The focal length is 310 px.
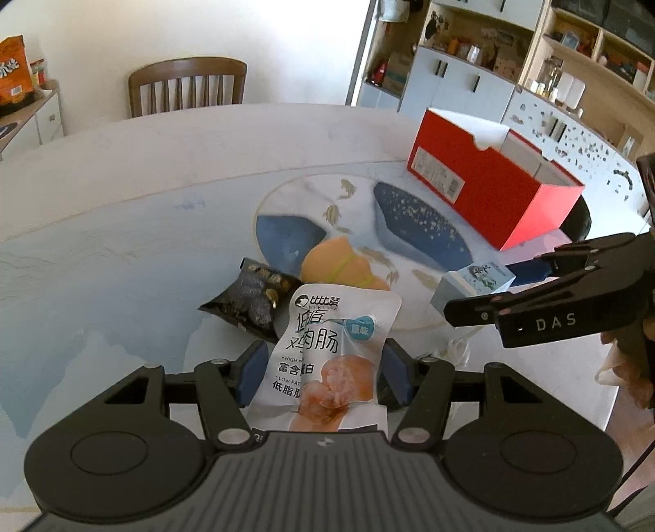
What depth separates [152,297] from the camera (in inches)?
8.52

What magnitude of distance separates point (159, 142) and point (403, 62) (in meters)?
2.73

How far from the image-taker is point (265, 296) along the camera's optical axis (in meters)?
0.20

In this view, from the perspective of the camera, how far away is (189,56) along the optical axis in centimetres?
85.9

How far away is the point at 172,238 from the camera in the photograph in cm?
26.4

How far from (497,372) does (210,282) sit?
0.709 ft

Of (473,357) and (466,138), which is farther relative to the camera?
(466,138)

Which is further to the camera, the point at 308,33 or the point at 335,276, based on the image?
the point at 308,33

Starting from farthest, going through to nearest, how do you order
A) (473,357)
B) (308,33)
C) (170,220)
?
(308,33) > (170,220) > (473,357)

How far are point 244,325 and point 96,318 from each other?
127 millimetres

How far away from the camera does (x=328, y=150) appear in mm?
454

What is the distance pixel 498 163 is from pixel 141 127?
563mm

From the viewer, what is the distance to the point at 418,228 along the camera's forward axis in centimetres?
34.9

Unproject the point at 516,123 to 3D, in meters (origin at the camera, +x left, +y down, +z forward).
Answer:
(-1.332, -1.033, 1.629)

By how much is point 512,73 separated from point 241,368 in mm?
2560

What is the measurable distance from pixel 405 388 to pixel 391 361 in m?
0.02

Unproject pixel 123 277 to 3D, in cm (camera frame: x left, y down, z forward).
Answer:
(17.2, 0.4, 22.2)

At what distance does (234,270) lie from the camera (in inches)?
9.92

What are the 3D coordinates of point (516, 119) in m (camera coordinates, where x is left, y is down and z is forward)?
(-1.331, -1.062, 1.621)

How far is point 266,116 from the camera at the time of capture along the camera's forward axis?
1.704ft

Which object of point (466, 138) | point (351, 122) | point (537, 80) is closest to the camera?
point (466, 138)

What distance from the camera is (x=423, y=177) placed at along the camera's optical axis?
43.7cm

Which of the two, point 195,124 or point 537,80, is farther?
point 537,80
